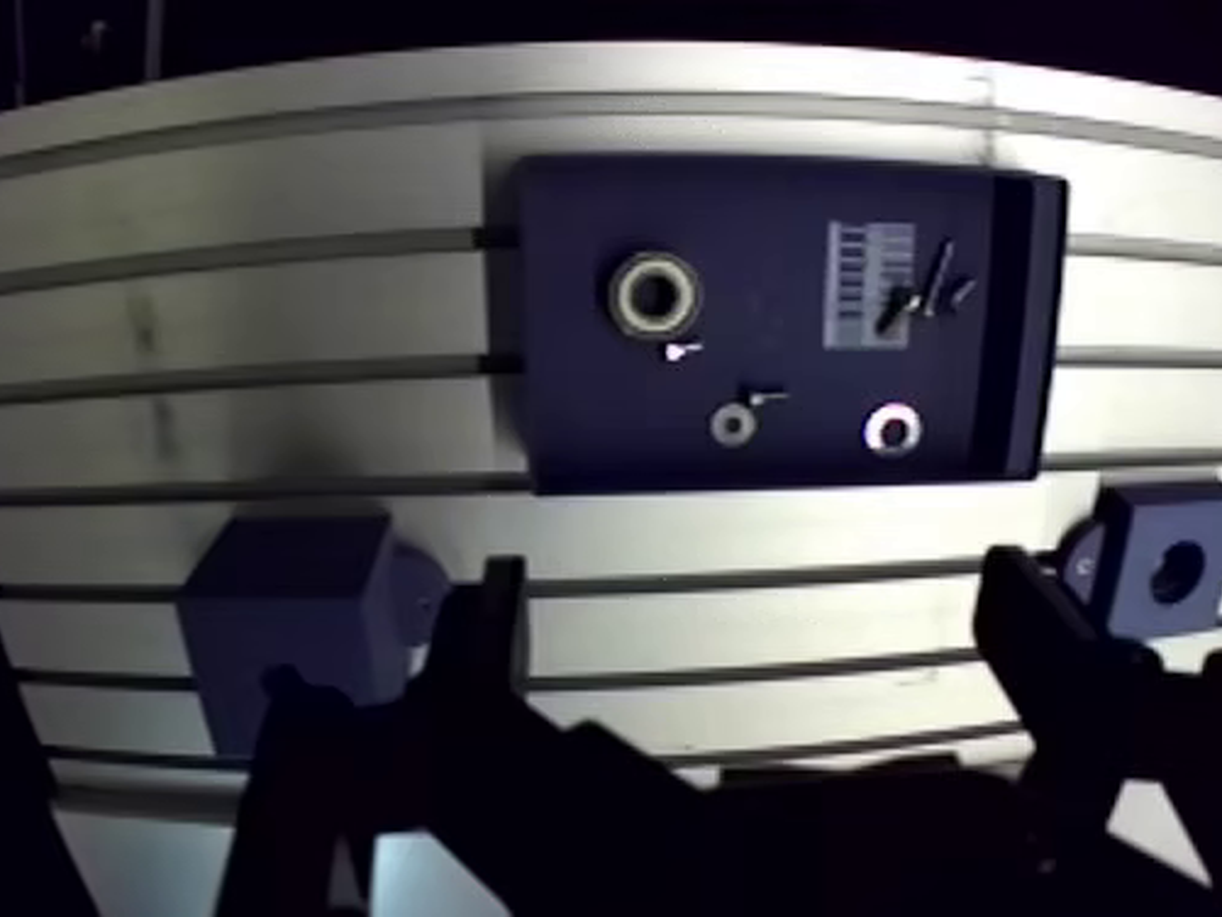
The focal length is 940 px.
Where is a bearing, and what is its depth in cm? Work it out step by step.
Position in the image: (652, 296)
Edge pixels: (608, 296), (701, 296)
Size in the image = 701 − 608 = 93 px
True size ≈ 3.4 cm
Depth = focal length × true size ÷ size in the image = 940 × 3.4 ÷ 93 = 34.4 cm
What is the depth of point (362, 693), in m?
0.335
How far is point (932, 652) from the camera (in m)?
0.429
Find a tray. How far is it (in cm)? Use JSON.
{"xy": [784, 203], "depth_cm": 33.9}
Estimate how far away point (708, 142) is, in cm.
33.4
